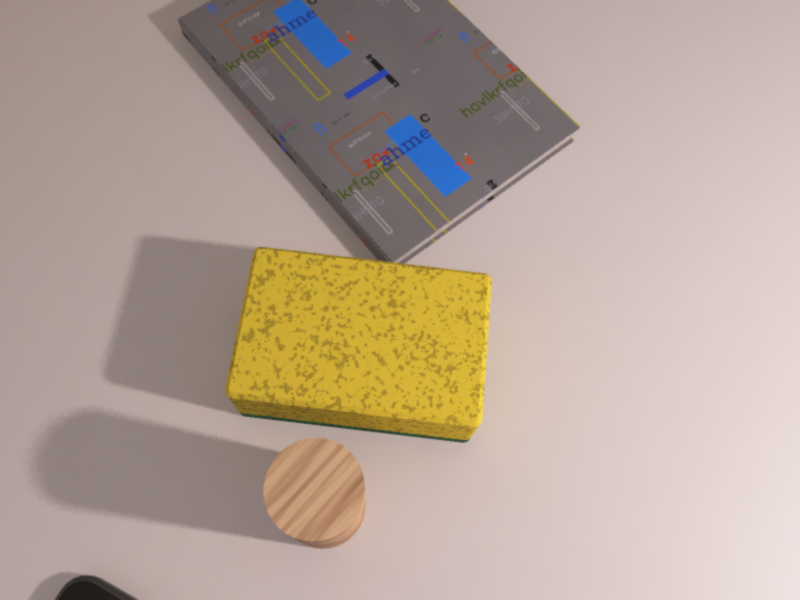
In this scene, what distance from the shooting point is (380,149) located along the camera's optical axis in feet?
1.213

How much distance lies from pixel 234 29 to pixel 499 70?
0.487ft

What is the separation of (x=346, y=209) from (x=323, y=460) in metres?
0.141

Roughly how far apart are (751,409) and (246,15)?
0.335m

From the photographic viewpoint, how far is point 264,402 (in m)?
0.295

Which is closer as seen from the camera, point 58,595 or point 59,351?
point 58,595

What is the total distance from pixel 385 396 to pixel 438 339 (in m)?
0.034

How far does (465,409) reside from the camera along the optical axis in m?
0.295

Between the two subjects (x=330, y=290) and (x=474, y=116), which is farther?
(x=474, y=116)

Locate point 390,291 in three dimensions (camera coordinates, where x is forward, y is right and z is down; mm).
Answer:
(313, -4, -4)

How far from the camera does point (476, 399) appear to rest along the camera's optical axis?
29.6cm

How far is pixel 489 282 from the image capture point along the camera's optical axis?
0.317 metres

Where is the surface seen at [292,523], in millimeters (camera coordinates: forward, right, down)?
(253, -38, 79)

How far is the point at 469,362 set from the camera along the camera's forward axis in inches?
11.90

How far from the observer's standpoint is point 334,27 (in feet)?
1.305

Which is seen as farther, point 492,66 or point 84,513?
point 492,66

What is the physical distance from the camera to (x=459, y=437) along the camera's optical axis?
317 millimetres
